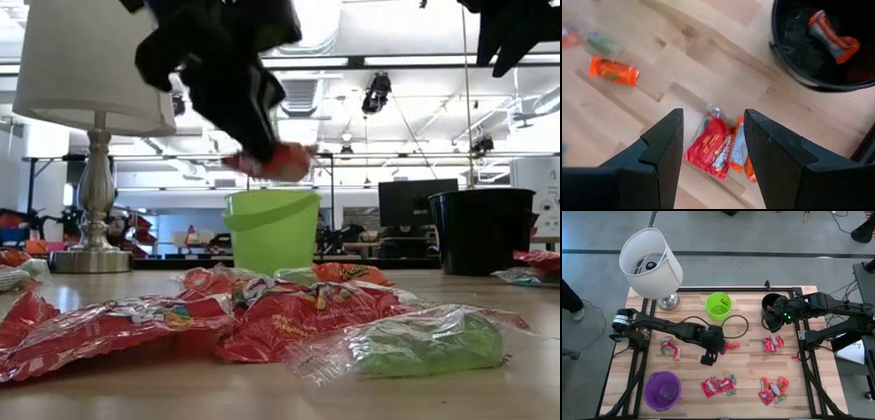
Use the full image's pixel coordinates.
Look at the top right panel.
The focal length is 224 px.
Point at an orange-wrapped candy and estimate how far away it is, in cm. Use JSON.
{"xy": [834, 37], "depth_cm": 30.5}
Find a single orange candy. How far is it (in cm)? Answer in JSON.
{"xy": [613, 70], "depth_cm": 35.5}
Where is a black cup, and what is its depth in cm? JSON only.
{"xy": [841, 23], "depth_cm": 32.4}
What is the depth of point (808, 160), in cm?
6.2
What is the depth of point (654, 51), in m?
0.37
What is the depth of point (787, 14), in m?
0.33
